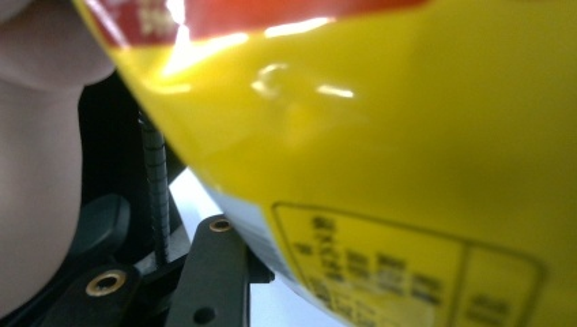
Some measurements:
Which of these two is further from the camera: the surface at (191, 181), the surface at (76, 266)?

surface at (191, 181)

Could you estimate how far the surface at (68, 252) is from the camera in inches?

10.6

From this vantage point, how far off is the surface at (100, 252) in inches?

10.8

